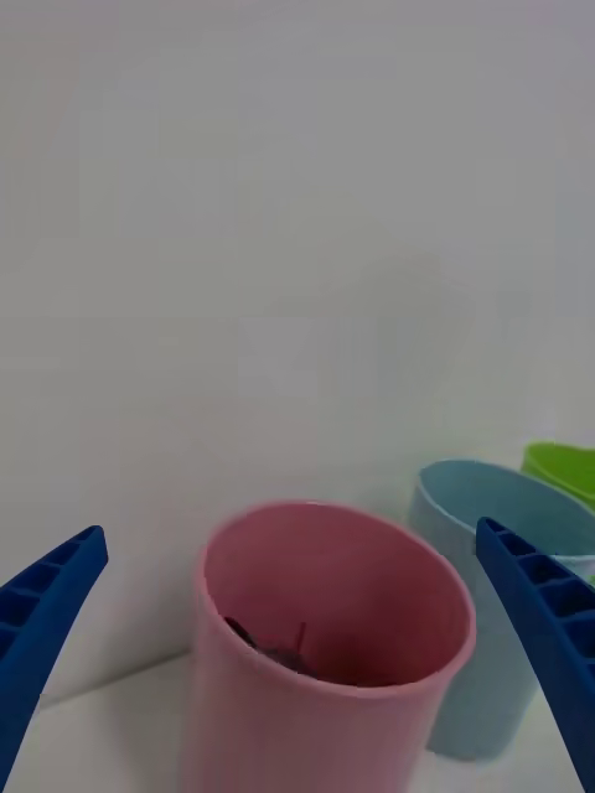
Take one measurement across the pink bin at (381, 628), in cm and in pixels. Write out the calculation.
Actual size ≈ 14.1 cm
Edges: (196, 644), (464, 663)
Size in the image = √((464 - 196)² + (663 - 644)²) = 269 px
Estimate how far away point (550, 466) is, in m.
0.585
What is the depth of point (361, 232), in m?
0.418
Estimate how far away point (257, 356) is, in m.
0.401
